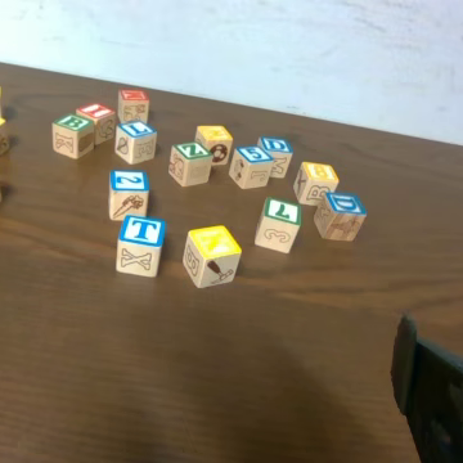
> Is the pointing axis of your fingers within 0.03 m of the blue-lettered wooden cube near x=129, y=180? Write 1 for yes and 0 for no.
0
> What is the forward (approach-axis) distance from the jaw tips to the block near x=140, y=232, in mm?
188 mm.
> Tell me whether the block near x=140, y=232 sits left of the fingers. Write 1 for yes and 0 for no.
1
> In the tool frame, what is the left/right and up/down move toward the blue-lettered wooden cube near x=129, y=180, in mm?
Left by 41 mm, down by 32 mm.
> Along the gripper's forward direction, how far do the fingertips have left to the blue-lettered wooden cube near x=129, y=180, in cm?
24.6 cm.
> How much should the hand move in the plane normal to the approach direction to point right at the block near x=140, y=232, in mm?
Left by 27 mm, down by 50 mm.
